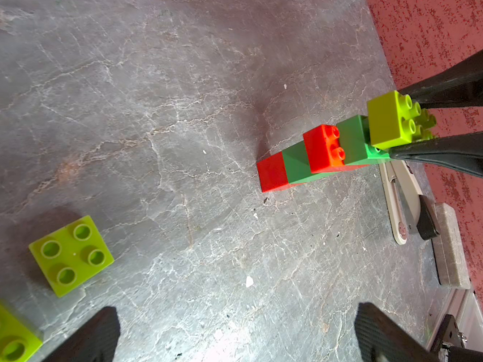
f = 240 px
Would the square lime brick at x=72, y=255 remain out ahead of the end effector after it moves 0.03 meters forward? Yep.
Up or down, in the image from the gripper's camera, to point the fingers at the top lime brick at x=400, y=124? Up.
Robot self-check: advance 0.066 meters in gripper direction; still short of the top lime brick at x=400, y=124? Yep.
Is it a move to the right to line the TCP up with the top lime brick at x=400, y=124? Yep.
